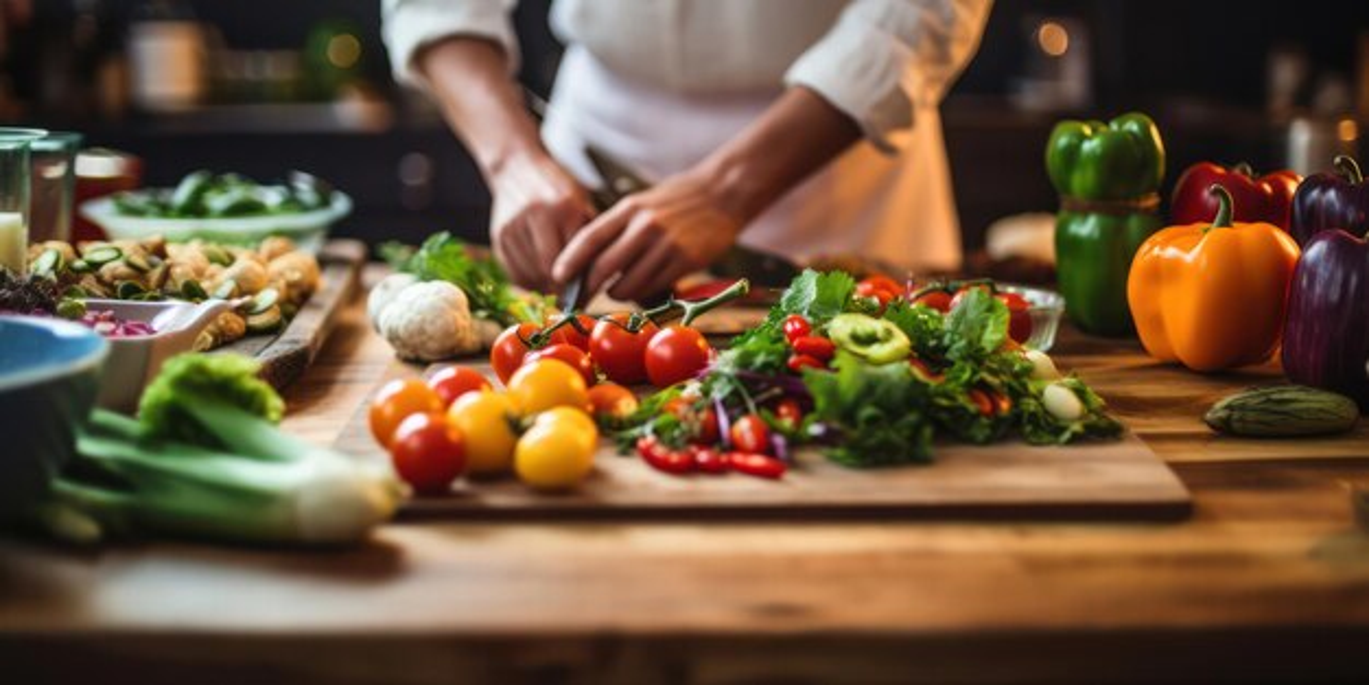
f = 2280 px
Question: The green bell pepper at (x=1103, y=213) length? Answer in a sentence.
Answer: The overall length of the green bell pepper at (x=1103, y=213) works out to 15 cm.

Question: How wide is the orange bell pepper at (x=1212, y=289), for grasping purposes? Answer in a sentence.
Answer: The span of the orange bell pepper at (x=1212, y=289) from edge to edge is 10 cm.

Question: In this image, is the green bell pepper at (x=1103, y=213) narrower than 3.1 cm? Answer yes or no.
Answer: No.

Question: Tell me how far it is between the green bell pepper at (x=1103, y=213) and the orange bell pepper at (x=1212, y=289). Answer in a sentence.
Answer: The direct distance between the green bell pepper at (x=1103, y=213) and the orange bell pepper at (x=1212, y=289) works out to 16 cm.

